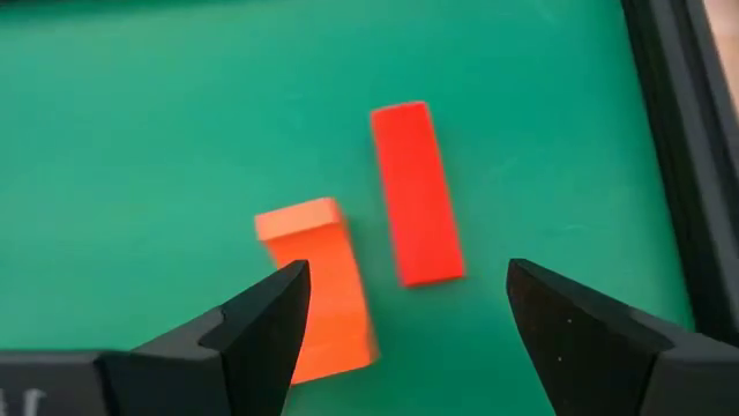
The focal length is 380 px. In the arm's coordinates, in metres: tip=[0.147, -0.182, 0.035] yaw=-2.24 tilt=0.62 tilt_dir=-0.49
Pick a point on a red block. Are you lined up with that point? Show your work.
Red block: pixel (430, 259)
Going straight down, the gripper lands at: (411, 282)
Error right in the image ~ 0.008 m
Error up in the image ~ 0.010 m
Image right, in the arm's axes = (cos(yaw), sin(yaw)) = (cos(-2.24), sin(-2.24)) = (-0.620, -0.784)
Image up, in the arm's axes = (-sin(yaw), cos(yaw)) = (0.784, -0.620)
Move = error right * image right + error up * image up = 0.008 * (-0.620, -0.784) + 0.010 * (0.784, -0.620) = (0.003, -0.012) m
New position = tip + move = (0.147, -0.182) + (0.003, -0.012) = (0.150, -0.194) m
Length of the move = sqrt(0.003**2 + (-0.012)**2) = 0.012 m
Lined up (within 0.02 m)? 0.012 < 0.02, so yes
